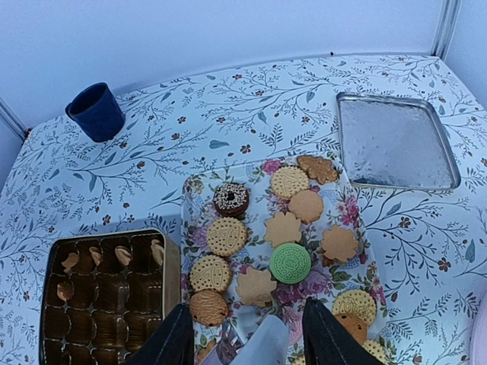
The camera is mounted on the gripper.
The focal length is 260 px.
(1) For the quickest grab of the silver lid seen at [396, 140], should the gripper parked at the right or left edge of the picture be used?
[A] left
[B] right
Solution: [B]
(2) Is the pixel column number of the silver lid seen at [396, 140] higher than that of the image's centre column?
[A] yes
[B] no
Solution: [A]
